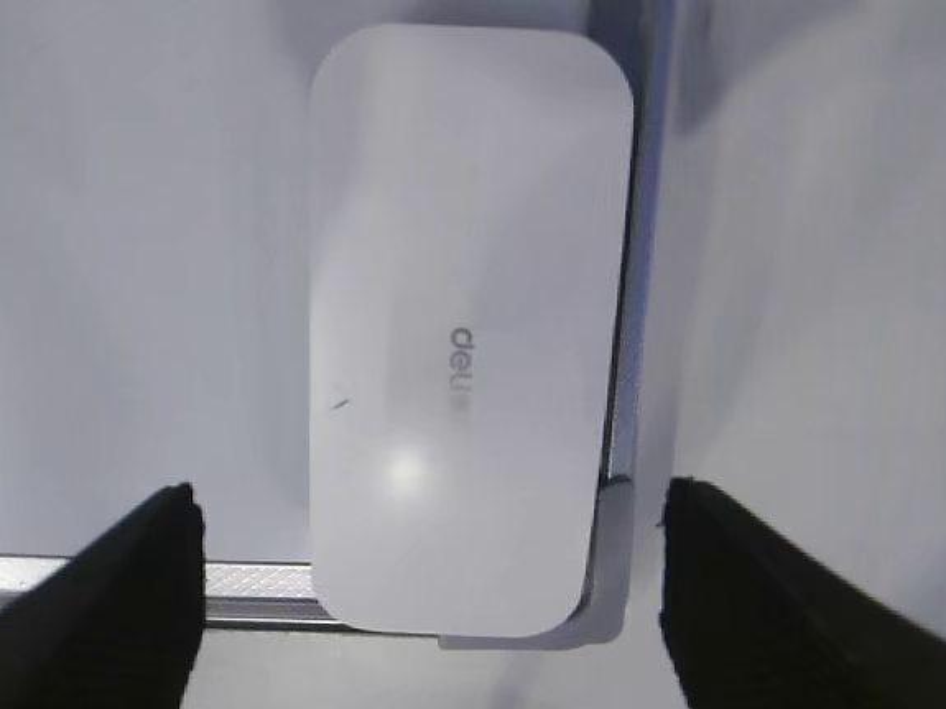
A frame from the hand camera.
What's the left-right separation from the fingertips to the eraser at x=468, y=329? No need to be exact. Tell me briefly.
Should be 8 mm to the right.
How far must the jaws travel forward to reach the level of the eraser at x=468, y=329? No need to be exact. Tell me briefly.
47 mm from the fingertips.
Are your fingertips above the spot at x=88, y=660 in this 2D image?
Yes.
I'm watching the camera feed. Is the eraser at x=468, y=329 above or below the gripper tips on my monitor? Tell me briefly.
In the frame, the eraser at x=468, y=329 is above the gripper tips.
